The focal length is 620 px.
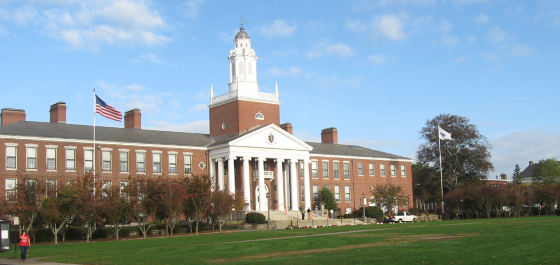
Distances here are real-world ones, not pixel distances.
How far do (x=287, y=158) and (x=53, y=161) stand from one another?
74.4 feet

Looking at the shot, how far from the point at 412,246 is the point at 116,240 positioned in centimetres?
2456

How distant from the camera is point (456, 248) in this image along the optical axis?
2200 centimetres

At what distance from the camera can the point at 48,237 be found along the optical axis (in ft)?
139

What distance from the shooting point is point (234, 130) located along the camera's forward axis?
2472 inches

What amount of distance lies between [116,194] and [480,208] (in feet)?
146

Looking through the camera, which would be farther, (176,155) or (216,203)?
(176,155)

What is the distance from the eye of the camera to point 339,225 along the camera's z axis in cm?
5241

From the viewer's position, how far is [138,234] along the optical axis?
47.5 m

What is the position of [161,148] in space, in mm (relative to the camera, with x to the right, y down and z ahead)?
(-11220, 1548, 58188)

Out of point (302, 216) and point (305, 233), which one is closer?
point (305, 233)

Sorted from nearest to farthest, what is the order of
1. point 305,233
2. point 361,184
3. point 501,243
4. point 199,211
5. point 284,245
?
point 501,243
point 284,245
point 305,233
point 199,211
point 361,184

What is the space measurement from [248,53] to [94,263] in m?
43.9

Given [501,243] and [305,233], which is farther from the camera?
[305,233]

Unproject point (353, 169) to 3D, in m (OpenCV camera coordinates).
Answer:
(8.68, 4.33, 72.81)

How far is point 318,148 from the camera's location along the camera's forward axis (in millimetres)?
71188

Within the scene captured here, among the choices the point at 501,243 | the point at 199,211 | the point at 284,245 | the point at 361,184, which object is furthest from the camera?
the point at 361,184

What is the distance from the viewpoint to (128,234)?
153 feet

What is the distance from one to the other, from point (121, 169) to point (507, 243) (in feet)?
130

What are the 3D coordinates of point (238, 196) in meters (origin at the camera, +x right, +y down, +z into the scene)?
(-3.45, 5.33, 50.94)

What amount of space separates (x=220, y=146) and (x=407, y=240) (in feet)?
113

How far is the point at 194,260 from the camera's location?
22297mm

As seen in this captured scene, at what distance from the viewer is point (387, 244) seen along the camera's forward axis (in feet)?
83.9
